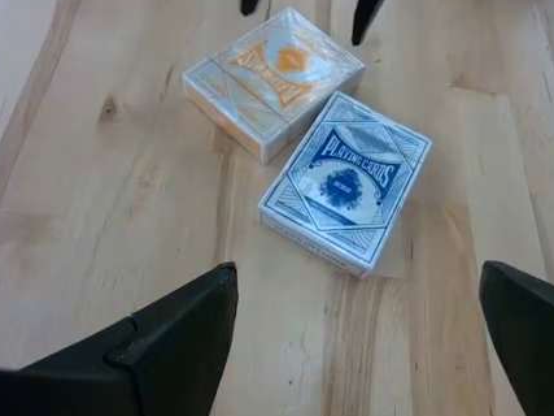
(1) Where along the depth axis is point (380,256), counting from the camera, in mm?
Solution: 226 millimeters
(2) Is point (471,200) at less than 200 millimeters from the camera? (Y/N)
Solution: N
(3) What's the 3D distance point (369,303) to point (471,200), in mm?
Solution: 94 millimeters
(4) Determine the distance from point (437,337) to point (380,256). Report lengths in mm.
Solution: 51 millimeters
